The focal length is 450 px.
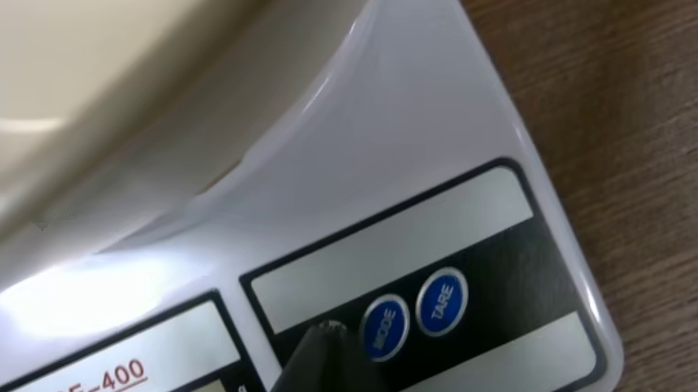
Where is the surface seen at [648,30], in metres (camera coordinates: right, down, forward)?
(0.083, -0.046, 0.124)

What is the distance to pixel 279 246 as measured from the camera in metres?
0.099

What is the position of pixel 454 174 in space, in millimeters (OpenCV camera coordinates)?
(24, -5, 100)

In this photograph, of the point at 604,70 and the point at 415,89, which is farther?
the point at 604,70

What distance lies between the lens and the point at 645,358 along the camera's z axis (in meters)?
0.116

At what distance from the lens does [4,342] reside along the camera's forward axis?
0.099 metres

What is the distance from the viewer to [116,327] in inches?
3.88

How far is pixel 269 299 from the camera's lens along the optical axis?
100 mm

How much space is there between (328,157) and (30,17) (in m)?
0.072

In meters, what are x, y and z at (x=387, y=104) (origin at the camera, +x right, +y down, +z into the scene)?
(0.009, -0.021, 0.101)

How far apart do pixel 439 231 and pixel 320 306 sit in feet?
0.104

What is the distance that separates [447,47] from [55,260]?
10.2cm

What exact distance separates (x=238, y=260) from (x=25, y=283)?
5.0 centimetres

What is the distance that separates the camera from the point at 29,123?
0.307 feet

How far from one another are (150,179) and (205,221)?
0.015 m

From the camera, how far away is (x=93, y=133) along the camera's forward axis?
0.315ft

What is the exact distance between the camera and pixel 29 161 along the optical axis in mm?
94

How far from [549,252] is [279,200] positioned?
0.062m

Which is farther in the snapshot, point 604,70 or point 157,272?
point 604,70

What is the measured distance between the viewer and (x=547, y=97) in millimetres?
123
